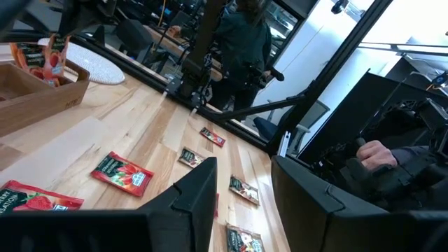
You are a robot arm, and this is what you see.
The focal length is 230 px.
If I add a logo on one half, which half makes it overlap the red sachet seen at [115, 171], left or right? left
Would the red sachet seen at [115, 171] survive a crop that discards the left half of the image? no
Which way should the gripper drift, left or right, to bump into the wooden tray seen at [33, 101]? left
